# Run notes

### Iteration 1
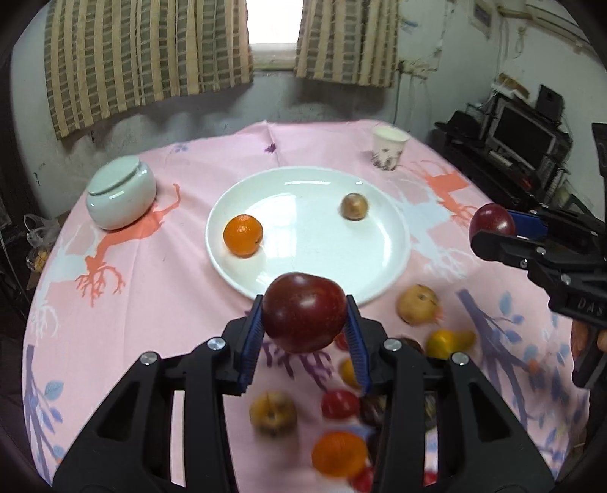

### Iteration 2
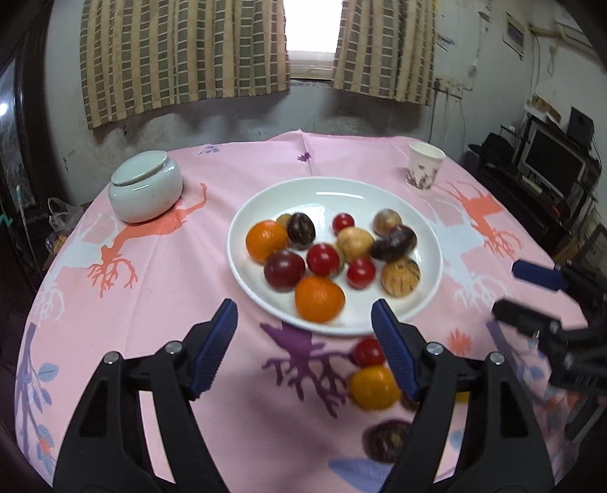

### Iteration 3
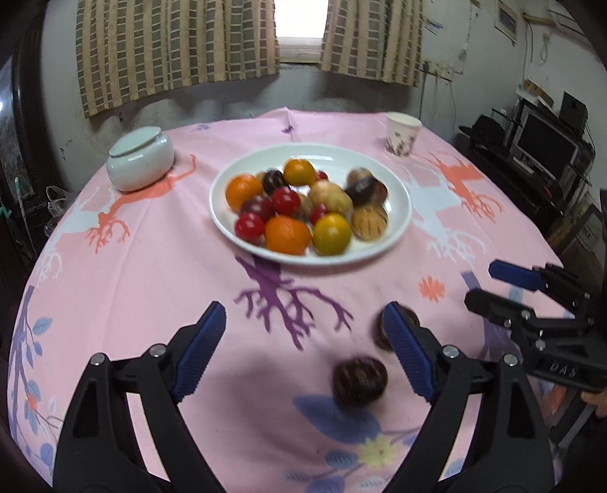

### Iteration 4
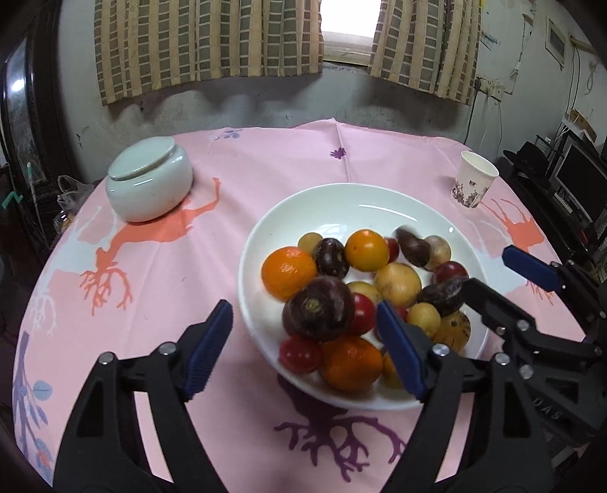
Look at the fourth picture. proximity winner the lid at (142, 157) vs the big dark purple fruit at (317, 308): The big dark purple fruit
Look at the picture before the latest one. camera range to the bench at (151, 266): 22.1 centimetres
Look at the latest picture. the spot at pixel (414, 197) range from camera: 32.4 centimetres
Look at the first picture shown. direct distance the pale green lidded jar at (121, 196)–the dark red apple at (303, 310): 34.1 centimetres
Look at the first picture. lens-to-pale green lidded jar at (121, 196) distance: 26.8 centimetres
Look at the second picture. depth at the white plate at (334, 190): 35.3 centimetres
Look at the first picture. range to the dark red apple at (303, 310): 9.1 centimetres
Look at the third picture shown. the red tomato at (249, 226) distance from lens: 21.1 centimetres
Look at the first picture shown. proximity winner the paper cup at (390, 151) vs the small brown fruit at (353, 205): The small brown fruit
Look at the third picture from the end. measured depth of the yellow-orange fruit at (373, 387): 14.4 centimetres
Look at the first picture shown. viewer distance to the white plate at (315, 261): 27.4 centimetres
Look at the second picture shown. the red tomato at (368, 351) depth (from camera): 17.3 centimetres
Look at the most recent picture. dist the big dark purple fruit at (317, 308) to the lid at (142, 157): 28.0 centimetres
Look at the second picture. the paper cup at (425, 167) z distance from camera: 35.9 centimetres
